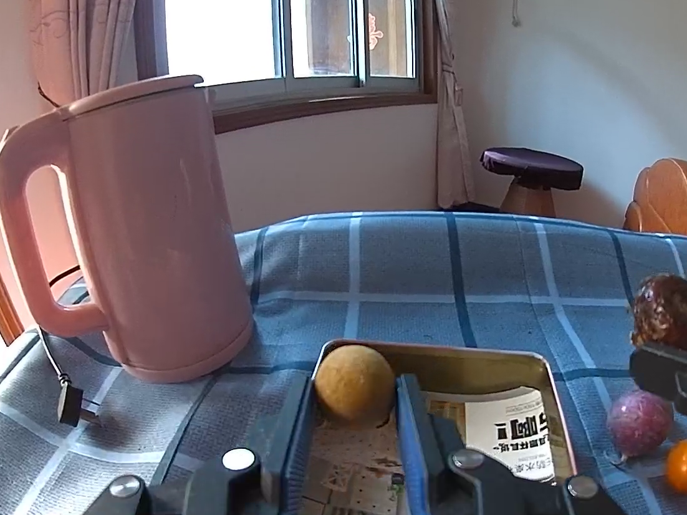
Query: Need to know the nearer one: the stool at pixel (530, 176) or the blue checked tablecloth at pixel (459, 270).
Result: the blue checked tablecloth
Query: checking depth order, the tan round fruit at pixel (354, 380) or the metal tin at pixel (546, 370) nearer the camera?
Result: the tan round fruit
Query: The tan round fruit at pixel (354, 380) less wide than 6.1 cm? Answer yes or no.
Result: yes
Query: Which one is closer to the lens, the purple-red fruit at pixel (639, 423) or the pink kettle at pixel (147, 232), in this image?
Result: the purple-red fruit
